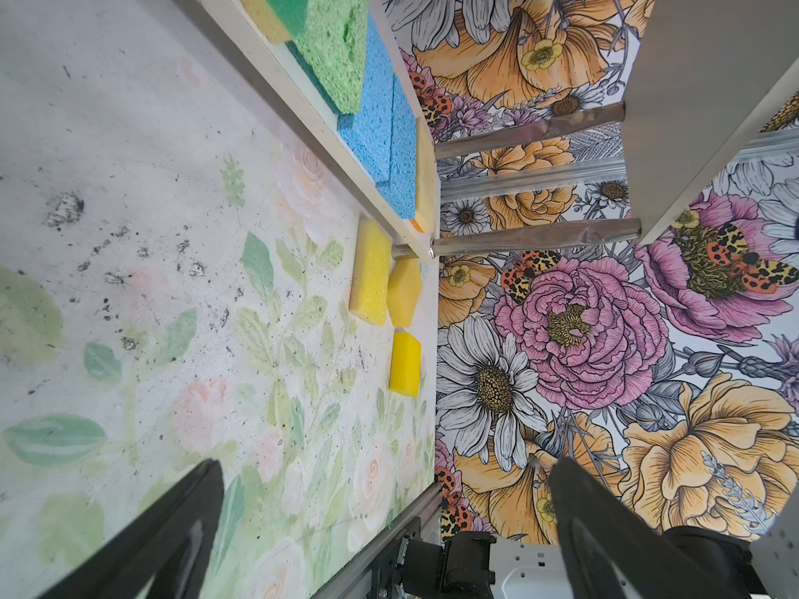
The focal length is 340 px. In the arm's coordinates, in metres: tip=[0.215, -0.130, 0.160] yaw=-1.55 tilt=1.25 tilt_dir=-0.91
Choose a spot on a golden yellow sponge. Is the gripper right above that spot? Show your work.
Golden yellow sponge: at (422, 221)
Spot straight below the gripper: (65, 430)
Error right in the image ≈ 0.300 m
Error up in the image ≈ 0.172 m
Image right, in the arm's axes = (cos(yaw), sin(yaw)) = (cos(-1.55), sin(-1.55)) = (0.021, -1.000)
Image up, in the arm's axes = (-sin(yaw), cos(yaw)) = (1.000, 0.021)
Move = error right * image right + error up * image up = 0.300 * (0.021, -1.000) + 0.172 * (1.000, 0.021) = (0.178, -0.296) m
New position = tip + move = (0.215, -0.130) + (0.178, -0.296) = (0.393, -0.426) m
Distance to move = sqrt(0.178^2 + (-0.296)^2) = 0.345 m
Lined up (within 0.02 m)? 0.345 >= 0.02, so no
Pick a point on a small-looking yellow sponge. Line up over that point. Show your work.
Small-looking yellow sponge: at (405, 285)
Spot straight below the gripper: (65, 430)
Error right in the image ≈ 0.405 m
Error up in the image ≈ 0.114 m
Image right, in the arm's axes = (cos(yaw), sin(yaw)) = (cos(-1.55), sin(-1.55)) = (0.021, -1.000)
Image up, in the arm's axes = (-sin(yaw), cos(yaw)) = (1.000, 0.021)
Move = error right * image right + error up * image up = 0.405 * (0.021, -1.000) + 0.114 * (1.000, 0.021) = (0.123, -0.403) m
New position = tip + move = (0.215, -0.130) + (0.123, -0.403) = (0.338, -0.533) m
Distance to move = sqrt(0.123^2 + (-0.403)^2) = 0.421 m
Lined up to begin with (within 0.02 m)? 0.421 >= 0.02, so no
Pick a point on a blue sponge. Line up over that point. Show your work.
Blue sponge: at (398, 190)
Spot straight below the gripper: (65, 430)
Error right in the image ≈ 0.212 m
Error up in the image ≈ 0.175 m
Image right, in the arm's axes = (cos(yaw), sin(yaw)) = (cos(-1.55), sin(-1.55)) = (0.021, -1.000)
Image up, in the arm's axes = (-sin(yaw), cos(yaw)) = (1.000, 0.021)
Move = error right * image right + error up * image up = 0.212 * (0.021, -1.000) + 0.175 * (1.000, 0.021) = (0.179, -0.208) m
New position = tip + move = (0.215, -0.130) + (0.179, -0.208) = (0.394, -0.338) m
Distance to move = sqrt(0.179^2 + (-0.208)^2) = 0.274 m
Lined up to begin with (within 0.02 m)? 0.274 >= 0.02, so no
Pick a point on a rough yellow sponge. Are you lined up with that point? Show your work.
Rough yellow sponge: at (405, 358)
Spot straight below the gripper: (65, 430)
Error right in the image ≈ 0.418 m
Error up in the image ≈ 0.006 m
Image right, in the arm's axes = (cos(yaw), sin(yaw)) = (cos(-1.55), sin(-1.55)) = (0.021, -1.000)
Image up, in the arm's axes = (-sin(yaw), cos(yaw)) = (1.000, 0.021)
Move = error right * image right + error up * image up = 0.418 * (0.021, -1.000) + 0.006 * (1.000, 0.021) = (0.015, -0.418) m
New position = tip + move = (0.215, -0.130) + (0.015, -0.418) = (0.230, -0.548) m
Distance to move = sqrt(0.015^2 + (-0.418)^2) = 0.418 m
Lined up (within 0.02 m)? 0.418 >= 0.02, so no
